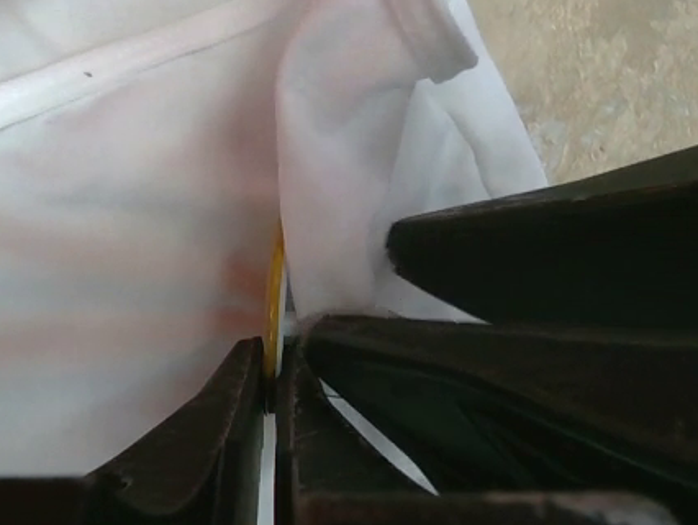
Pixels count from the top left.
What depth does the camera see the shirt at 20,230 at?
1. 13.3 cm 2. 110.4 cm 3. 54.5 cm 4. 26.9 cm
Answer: 1
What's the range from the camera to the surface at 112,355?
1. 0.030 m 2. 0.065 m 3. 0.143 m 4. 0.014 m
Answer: 3
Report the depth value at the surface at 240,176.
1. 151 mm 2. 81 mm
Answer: 1
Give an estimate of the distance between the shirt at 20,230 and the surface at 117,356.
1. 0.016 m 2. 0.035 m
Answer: 2
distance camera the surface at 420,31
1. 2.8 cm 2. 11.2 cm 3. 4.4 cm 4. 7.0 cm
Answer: 2
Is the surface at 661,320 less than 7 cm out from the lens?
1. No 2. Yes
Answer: 1
